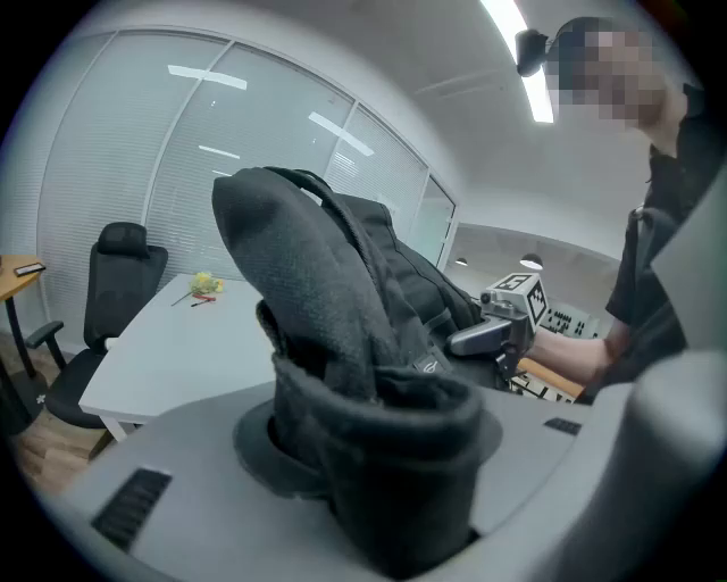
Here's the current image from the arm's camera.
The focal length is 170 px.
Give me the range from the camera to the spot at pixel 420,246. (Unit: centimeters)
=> 212.4 centimeters
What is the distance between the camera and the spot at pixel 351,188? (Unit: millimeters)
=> 1292 millimeters
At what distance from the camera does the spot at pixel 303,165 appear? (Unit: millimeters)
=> 1014 millimeters
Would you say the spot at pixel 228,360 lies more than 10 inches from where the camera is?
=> yes
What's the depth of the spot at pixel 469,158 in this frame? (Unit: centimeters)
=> 216.2 centimeters
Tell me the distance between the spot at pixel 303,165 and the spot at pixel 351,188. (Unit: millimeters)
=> 426 millimeters
